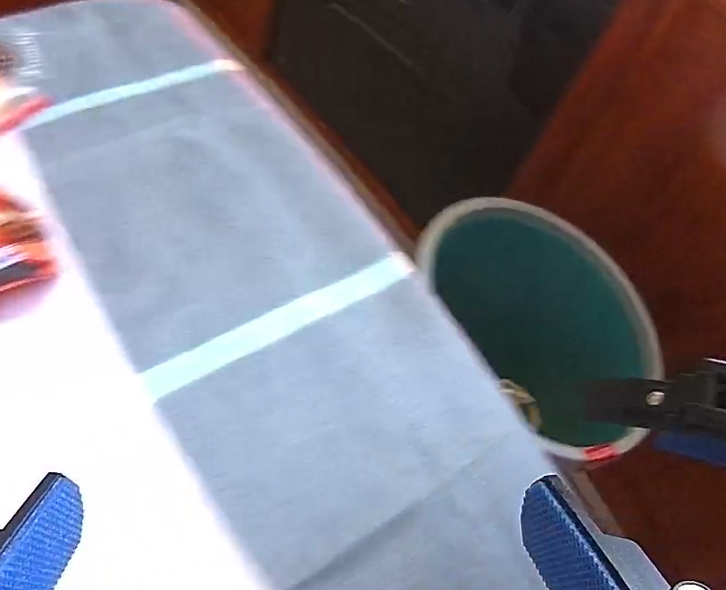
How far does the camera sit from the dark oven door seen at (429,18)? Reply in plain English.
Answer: 70.1cm, roughly.
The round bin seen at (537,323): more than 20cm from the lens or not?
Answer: Yes
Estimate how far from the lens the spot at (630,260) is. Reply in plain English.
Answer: The camera is 59.5cm from the spot at (630,260).
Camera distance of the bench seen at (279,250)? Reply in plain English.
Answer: It's roughly 29.1cm from the lens.
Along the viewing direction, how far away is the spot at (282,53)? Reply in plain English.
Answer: The camera is 102.1cm from the spot at (282,53).
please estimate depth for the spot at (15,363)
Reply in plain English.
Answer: It's roughly 21.0cm from the lens.
